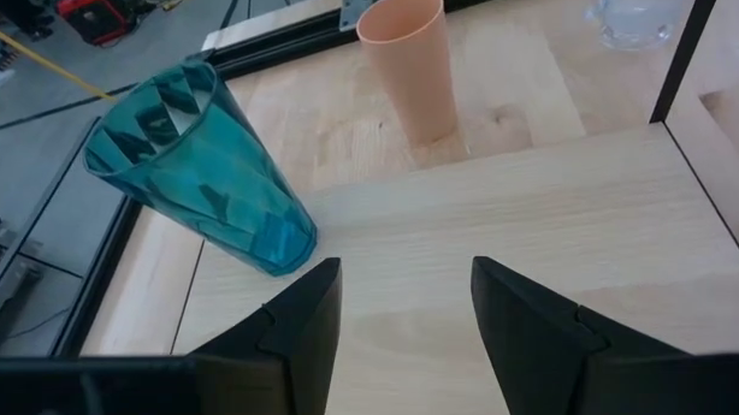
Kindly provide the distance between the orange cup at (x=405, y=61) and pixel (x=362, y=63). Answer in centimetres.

22.9

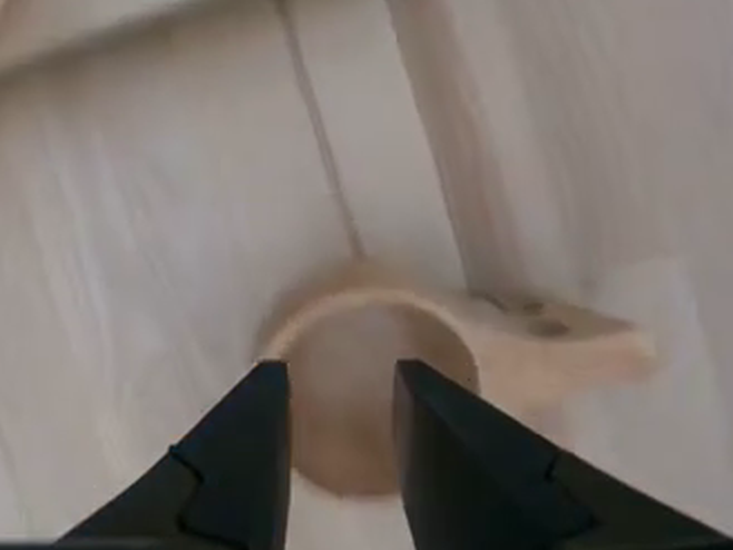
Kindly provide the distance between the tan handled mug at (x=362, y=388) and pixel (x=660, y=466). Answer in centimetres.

14.0

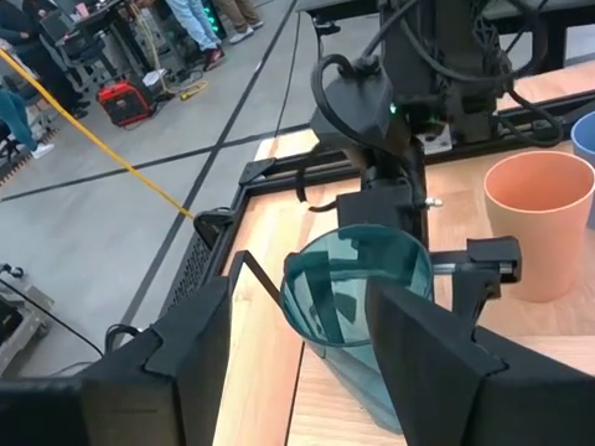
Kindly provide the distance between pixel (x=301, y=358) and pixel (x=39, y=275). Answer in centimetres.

266.0

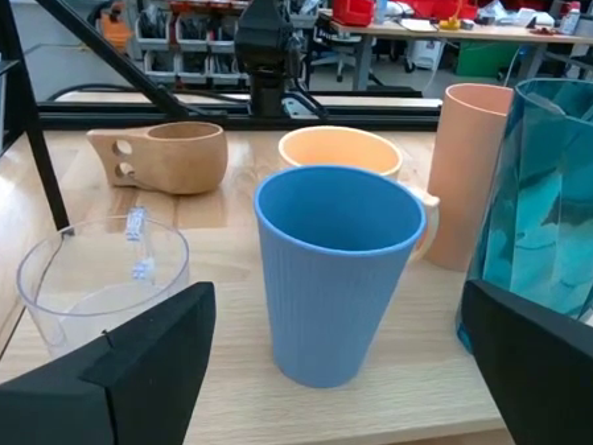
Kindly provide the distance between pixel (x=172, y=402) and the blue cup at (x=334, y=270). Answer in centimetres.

10.8

